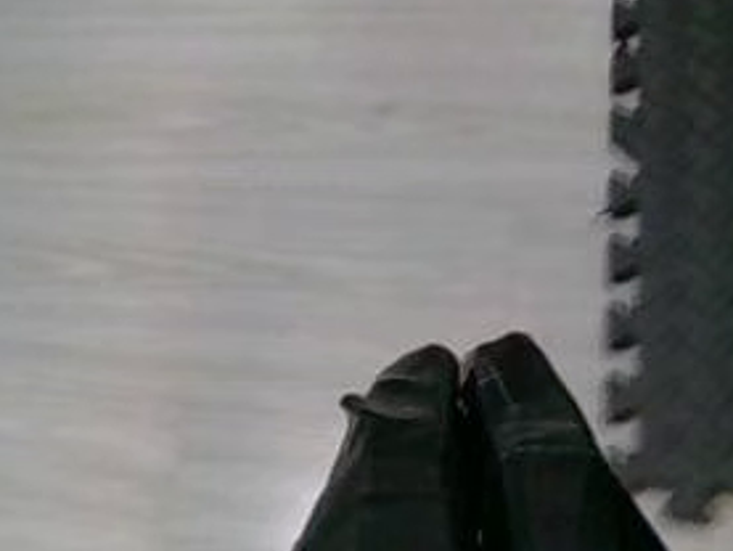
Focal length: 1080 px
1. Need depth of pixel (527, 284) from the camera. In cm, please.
Estimated at 76.7 centimeters.
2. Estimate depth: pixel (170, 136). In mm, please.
It's roughly 874 millimeters from the lens.
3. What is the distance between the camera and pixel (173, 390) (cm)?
Depth: 78.6 centimeters.
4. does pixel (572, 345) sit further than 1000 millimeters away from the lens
No
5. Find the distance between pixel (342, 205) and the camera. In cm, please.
Depth: 82.4 centimeters.
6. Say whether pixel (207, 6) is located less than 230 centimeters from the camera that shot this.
Yes
